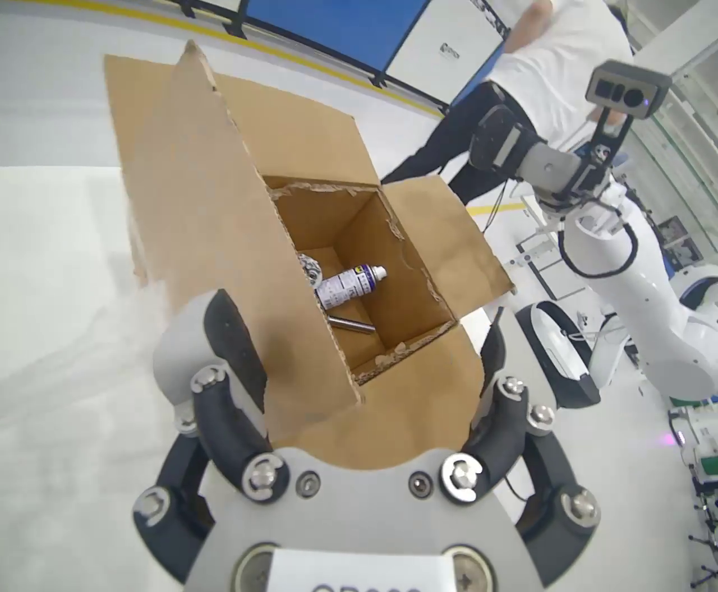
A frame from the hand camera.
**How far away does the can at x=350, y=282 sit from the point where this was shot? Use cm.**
Roughly 39.7cm

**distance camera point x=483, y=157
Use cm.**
Roughly 28.1cm

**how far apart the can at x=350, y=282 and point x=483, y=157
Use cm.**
Roughly 22.6cm

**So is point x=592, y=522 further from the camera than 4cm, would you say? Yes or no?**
Yes

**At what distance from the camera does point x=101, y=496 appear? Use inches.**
Roughly 8.7in

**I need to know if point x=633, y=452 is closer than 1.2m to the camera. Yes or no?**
No

